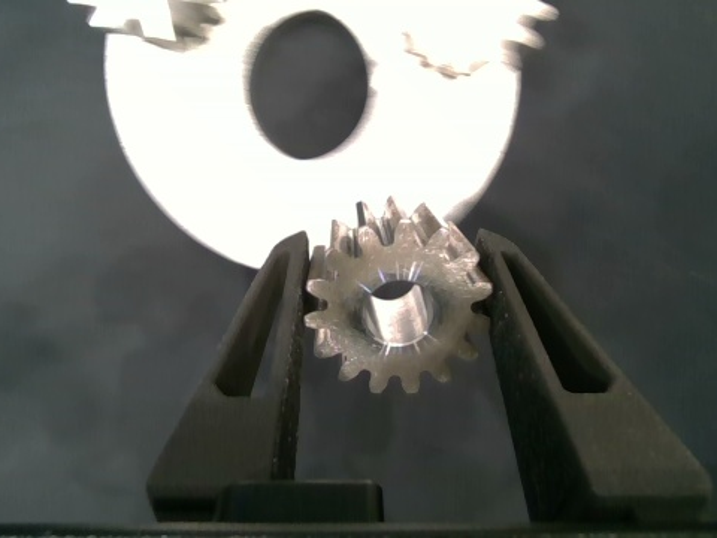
pixel (x=708, y=362) camera depth: 19.4 cm
d(pixel (x=185, y=462), pixel (x=79, y=495)): 21.7 cm
measured depth of pixel (x=232, y=75): 17.1 cm
shallower of pixel (x=185, y=462) and pixel (x=519, y=174): pixel (x=185, y=462)
camera-to-pixel (x=214, y=181) distance: 18.0 cm
more remote of pixel (x=79, y=495) and pixel (x=193, y=45): pixel (x=79, y=495)
